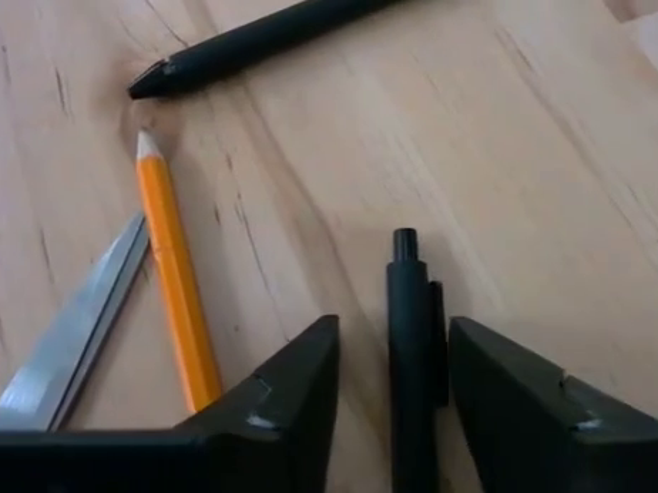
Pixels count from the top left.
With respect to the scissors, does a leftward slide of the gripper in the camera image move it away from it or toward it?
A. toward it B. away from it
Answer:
A. toward it
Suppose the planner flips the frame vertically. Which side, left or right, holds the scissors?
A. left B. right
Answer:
A. left
